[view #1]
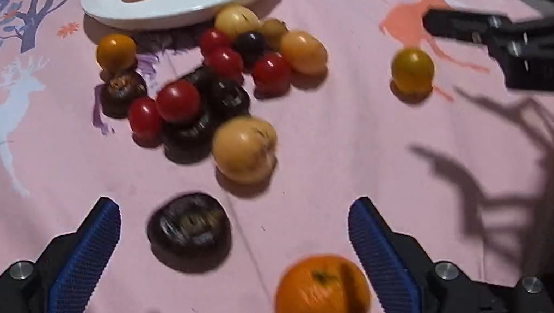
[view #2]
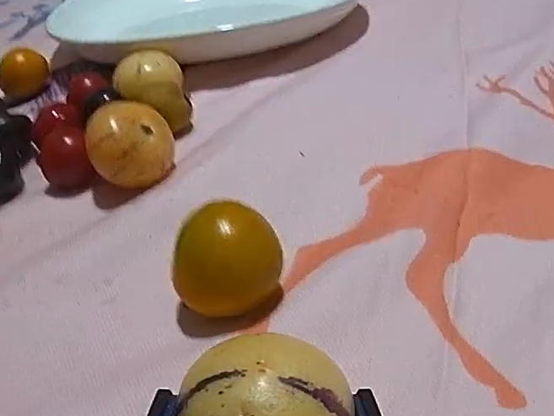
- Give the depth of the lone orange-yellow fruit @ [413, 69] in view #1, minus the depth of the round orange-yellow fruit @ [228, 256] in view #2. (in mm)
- 74 millimetres
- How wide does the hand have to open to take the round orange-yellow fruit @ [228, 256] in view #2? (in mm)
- 36 millimetres
